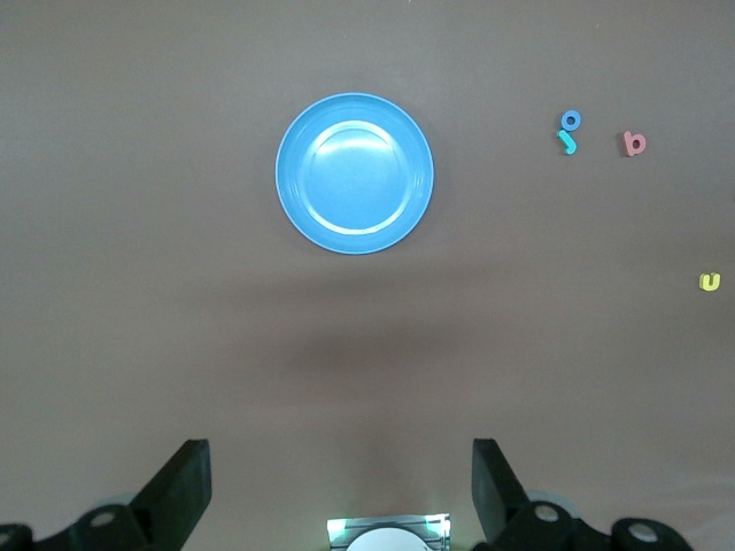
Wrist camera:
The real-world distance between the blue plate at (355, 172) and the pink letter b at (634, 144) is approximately 366 mm.
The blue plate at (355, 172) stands 18 mm high.
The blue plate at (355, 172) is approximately 197 mm in width.
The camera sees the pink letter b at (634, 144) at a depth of 575 mm.
